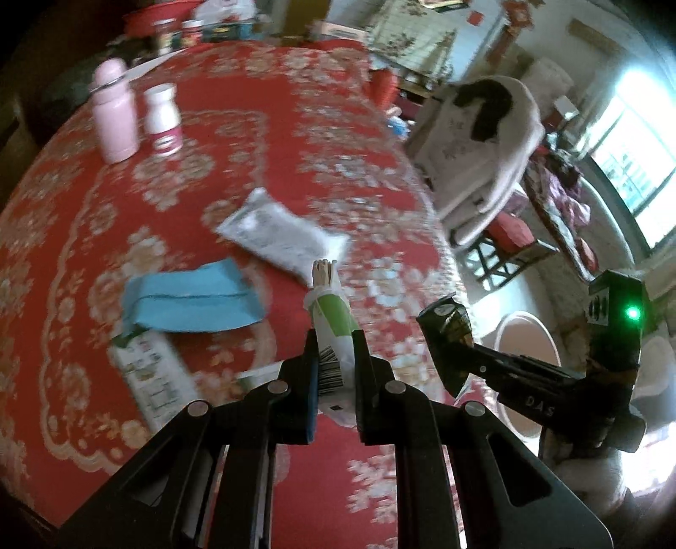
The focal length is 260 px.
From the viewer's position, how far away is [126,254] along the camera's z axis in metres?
0.220

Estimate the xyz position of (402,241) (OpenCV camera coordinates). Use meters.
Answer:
(0.092, -0.046, 0.340)

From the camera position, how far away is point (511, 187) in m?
0.619

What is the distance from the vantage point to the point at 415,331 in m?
0.277

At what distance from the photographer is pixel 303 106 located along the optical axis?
1.544 feet

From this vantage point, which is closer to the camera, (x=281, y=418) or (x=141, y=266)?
(x=281, y=418)

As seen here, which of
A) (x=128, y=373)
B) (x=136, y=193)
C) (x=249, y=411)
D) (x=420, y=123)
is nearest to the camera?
(x=249, y=411)

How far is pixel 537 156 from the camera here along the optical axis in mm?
1863

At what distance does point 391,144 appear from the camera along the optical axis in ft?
1.563

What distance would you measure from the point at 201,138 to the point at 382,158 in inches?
12.55

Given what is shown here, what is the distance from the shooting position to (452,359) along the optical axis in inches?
7.30

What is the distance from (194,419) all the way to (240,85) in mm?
668

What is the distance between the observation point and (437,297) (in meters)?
0.310

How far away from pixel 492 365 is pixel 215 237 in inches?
11.28

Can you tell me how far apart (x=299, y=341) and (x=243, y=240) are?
113mm

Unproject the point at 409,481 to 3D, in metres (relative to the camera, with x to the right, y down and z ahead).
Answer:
(0.017, 0.046, 0.043)

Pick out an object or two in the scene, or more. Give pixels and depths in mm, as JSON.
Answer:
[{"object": "green-and-white packet", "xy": [331, 325], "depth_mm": 109}]

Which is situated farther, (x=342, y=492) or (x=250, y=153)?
(x=250, y=153)
